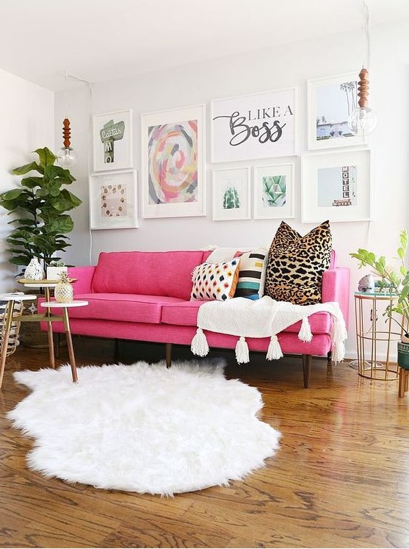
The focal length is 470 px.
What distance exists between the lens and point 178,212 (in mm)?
4340

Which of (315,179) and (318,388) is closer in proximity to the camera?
(318,388)

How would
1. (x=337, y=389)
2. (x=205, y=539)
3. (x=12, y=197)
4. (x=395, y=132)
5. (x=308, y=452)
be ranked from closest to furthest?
(x=205, y=539) → (x=308, y=452) → (x=337, y=389) → (x=395, y=132) → (x=12, y=197)

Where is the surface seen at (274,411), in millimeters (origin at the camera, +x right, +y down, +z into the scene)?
(351, 688, 2357)

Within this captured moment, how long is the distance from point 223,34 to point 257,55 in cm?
43

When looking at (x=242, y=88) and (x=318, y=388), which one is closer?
(x=318, y=388)

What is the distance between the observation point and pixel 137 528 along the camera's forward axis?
1325 mm

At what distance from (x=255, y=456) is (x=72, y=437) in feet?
2.49

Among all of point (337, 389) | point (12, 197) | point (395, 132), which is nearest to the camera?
point (337, 389)

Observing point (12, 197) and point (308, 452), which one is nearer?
point (308, 452)

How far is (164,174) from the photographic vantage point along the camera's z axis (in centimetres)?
439

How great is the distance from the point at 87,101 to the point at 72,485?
4.15m

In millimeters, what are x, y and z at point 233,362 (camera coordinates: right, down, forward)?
(218, 653, 3471)

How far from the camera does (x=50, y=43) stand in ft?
12.8

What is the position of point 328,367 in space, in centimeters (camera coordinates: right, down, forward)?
(88, 66, 332)

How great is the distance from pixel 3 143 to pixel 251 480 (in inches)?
157

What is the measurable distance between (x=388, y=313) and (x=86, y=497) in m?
2.29

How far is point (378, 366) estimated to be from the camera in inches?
135

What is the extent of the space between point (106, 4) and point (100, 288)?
2.19m

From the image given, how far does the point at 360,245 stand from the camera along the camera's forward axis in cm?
366

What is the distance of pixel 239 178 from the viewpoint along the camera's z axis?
4082mm

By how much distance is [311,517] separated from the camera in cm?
138

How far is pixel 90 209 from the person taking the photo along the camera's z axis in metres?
4.78
